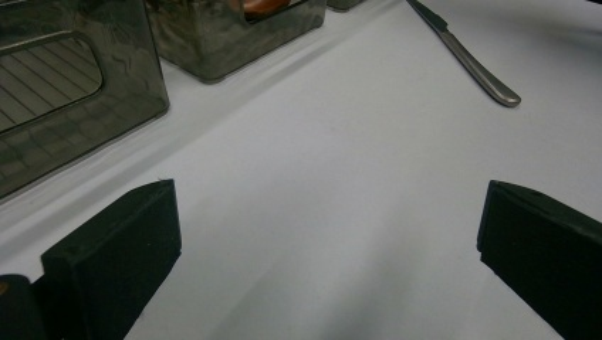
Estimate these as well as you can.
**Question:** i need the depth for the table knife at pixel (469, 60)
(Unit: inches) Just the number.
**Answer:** 11

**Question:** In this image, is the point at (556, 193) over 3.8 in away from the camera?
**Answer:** yes

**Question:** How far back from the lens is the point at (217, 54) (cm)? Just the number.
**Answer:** 21

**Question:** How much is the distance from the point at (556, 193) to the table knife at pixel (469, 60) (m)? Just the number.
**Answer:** 0.14

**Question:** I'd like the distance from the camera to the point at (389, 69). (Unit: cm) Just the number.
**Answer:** 26

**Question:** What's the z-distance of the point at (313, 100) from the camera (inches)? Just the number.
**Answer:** 9

